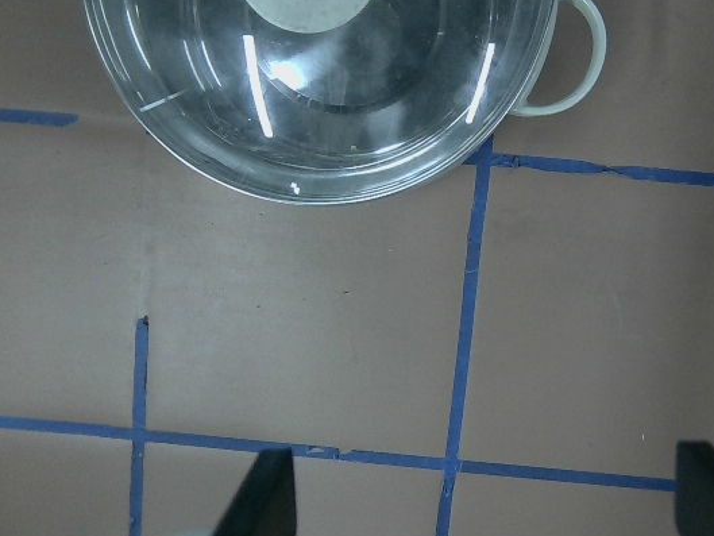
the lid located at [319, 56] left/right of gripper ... left
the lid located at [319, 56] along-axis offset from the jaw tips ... 0.274 m
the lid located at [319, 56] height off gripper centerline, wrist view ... up 0.152 m
